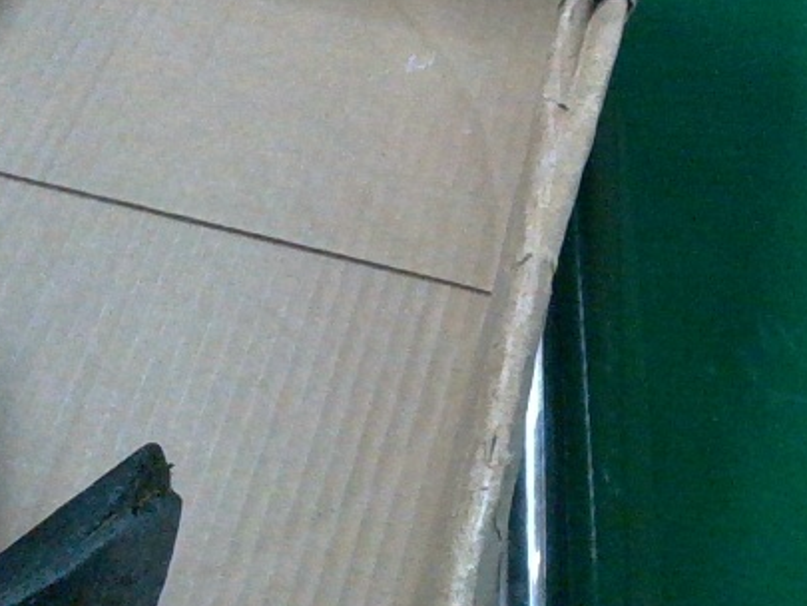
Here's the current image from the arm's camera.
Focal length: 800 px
Prompt: How far should the end effector advance along its axis to be level with the box seen at (192, 106)? (Unit: inches) Digits only.
Response: 9.4

Prompt: How far apart sideways are the gripper tips and the box seen at (192, 106), and in what direction? (Unit: inches) Digits only. Count right as positive.
Response: -4.4

